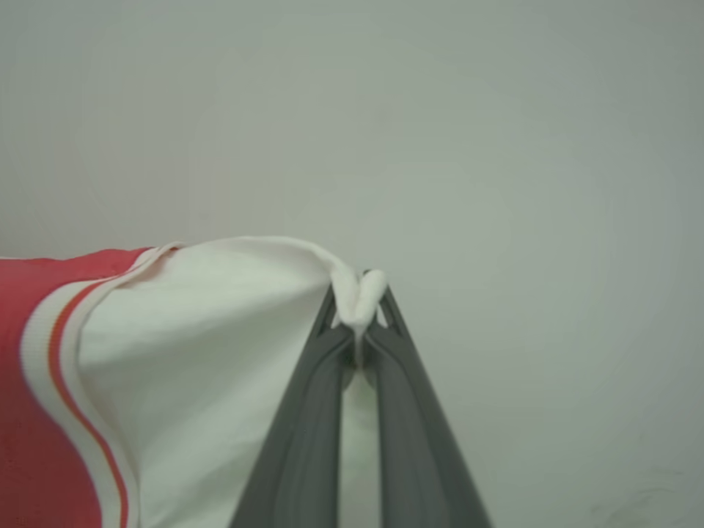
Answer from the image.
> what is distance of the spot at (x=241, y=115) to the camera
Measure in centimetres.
26.5
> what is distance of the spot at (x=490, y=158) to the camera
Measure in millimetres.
276
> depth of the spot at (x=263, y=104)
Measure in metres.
0.264
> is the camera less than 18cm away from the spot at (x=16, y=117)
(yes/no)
no
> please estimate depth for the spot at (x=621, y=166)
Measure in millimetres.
280
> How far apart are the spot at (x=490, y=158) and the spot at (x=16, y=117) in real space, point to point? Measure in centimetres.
36.5
